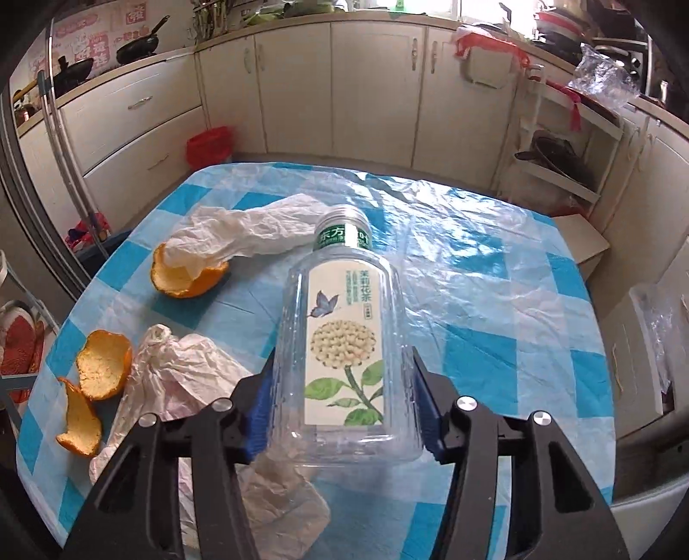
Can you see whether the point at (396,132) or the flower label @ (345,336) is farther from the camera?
The point at (396,132) is further away.
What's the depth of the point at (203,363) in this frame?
It's roughly 5.2 inches from the lens.
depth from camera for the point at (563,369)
5.3 inches from the camera.
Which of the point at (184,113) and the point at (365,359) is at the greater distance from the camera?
The point at (184,113), by depth.
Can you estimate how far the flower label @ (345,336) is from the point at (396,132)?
roughly 43.4 inches
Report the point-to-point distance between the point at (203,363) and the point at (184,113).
Around 56.7 inches.
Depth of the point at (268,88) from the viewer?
It's 36.2 inches away.
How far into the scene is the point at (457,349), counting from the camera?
It's roughly 6.1 inches from the lens.
